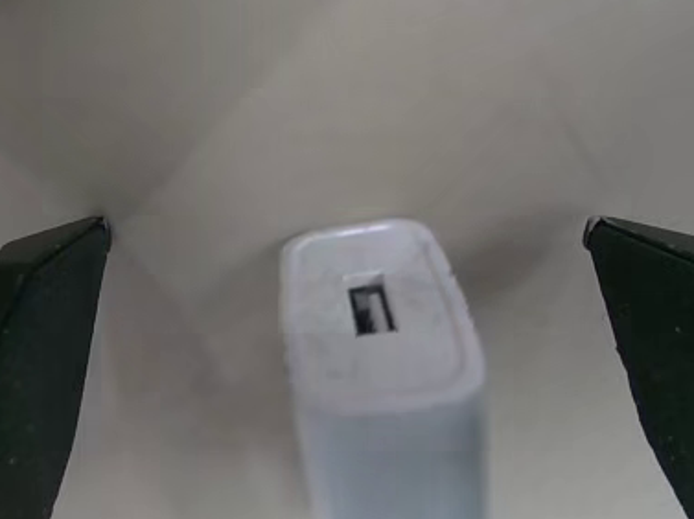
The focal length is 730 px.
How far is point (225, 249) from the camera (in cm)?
10.5
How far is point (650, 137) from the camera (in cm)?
10.0
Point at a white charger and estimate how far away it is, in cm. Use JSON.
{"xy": [381, 370], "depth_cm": 8.1}
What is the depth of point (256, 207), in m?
0.102
